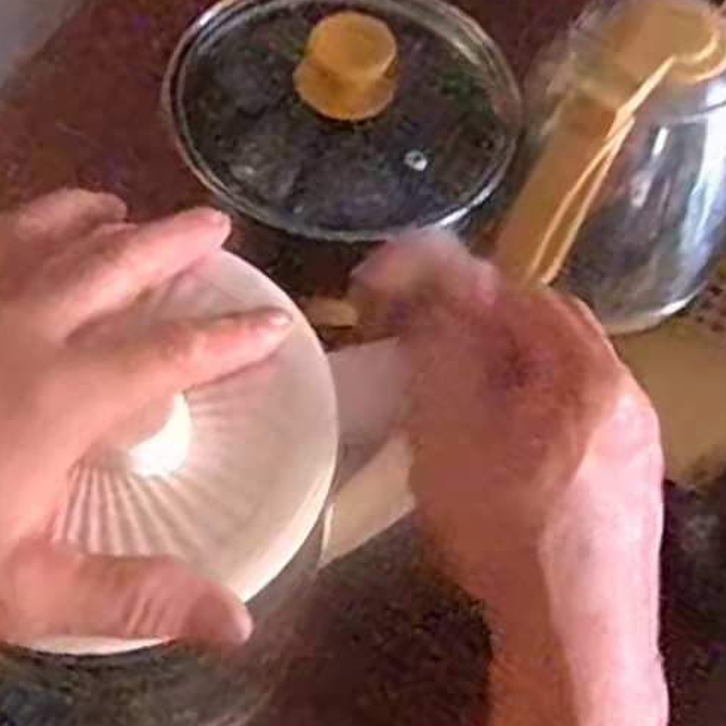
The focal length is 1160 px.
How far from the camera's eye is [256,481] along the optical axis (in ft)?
1.185

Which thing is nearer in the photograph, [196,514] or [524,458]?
[196,514]

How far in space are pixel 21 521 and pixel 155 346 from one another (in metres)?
0.065

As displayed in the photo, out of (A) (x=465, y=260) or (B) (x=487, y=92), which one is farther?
(B) (x=487, y=92)

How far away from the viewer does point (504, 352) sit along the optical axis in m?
0.402

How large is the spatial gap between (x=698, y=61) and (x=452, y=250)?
17.8 cm

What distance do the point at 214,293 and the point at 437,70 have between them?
0.201m

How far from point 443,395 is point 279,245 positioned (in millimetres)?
166

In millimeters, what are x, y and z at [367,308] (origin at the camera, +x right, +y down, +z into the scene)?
(1, -18, 408)

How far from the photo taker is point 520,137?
1.778ft

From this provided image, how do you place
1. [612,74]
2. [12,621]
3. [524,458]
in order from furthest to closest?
1. [612,74]
2. [524,458]
3. [12,621]

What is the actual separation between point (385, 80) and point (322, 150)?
0.134ft

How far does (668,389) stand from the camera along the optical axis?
2.185 feet

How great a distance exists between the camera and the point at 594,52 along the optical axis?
1.757 ft

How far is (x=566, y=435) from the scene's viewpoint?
389 millimetres

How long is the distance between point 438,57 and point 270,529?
27.6 cm

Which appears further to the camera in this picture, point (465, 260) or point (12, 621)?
point (465, 260)

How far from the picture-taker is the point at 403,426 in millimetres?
409

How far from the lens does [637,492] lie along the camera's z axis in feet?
1.245

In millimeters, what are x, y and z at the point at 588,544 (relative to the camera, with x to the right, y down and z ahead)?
(71, 58, 369)

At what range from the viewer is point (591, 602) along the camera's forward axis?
0.362m

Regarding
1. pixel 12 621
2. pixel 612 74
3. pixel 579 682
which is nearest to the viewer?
pixel 12 621

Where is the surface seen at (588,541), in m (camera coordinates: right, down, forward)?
(0.071, 0.057, 0.369)
